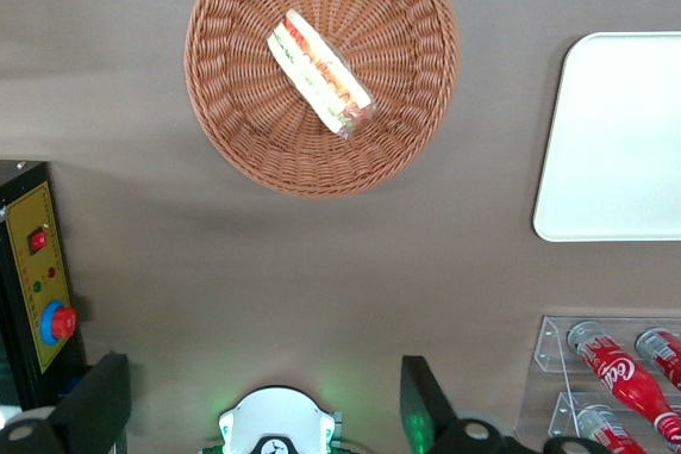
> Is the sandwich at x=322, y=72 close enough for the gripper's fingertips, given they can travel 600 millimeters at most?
Yes.
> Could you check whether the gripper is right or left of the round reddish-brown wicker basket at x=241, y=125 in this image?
Right.
